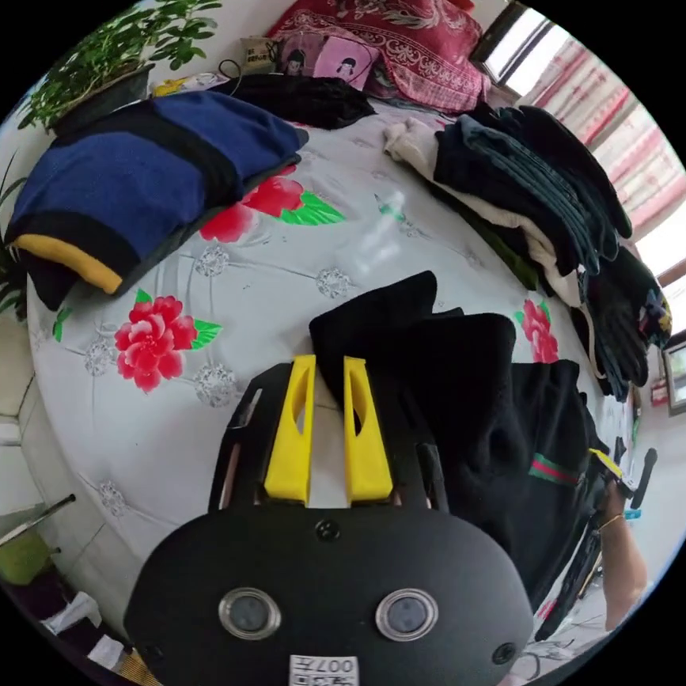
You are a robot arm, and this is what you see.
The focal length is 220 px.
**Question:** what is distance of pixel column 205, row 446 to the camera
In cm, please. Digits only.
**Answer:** 12

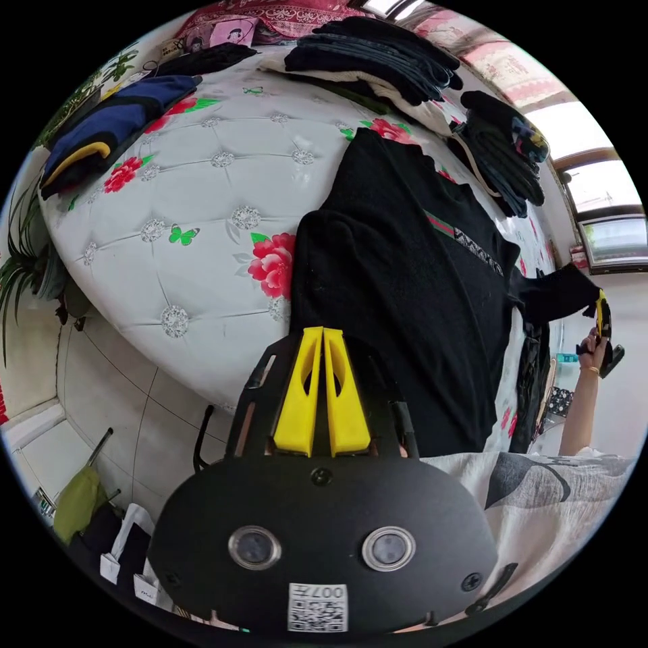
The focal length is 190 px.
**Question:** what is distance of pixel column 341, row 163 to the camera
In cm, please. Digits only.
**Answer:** 19

